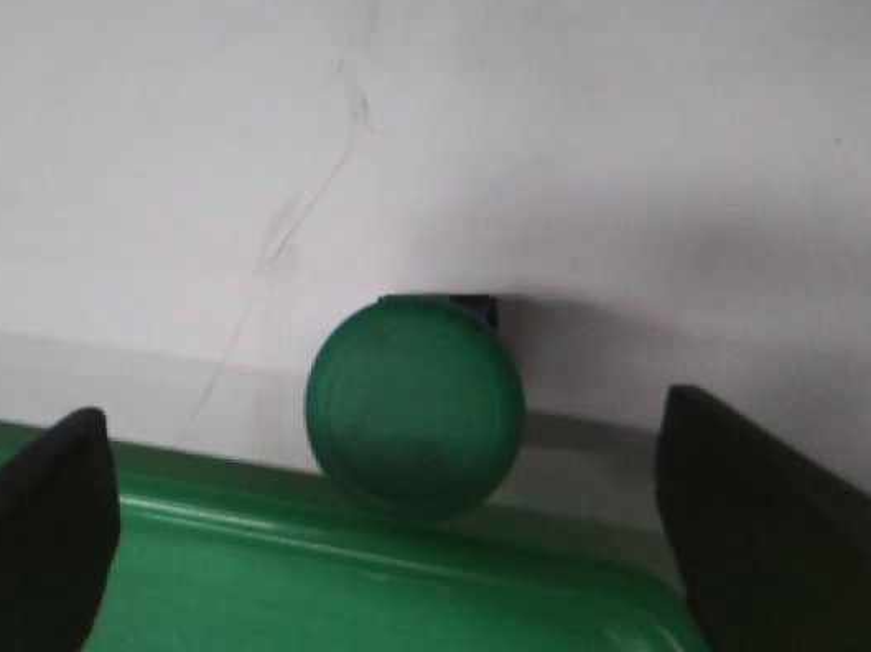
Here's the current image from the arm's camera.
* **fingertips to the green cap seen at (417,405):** 0.026 m
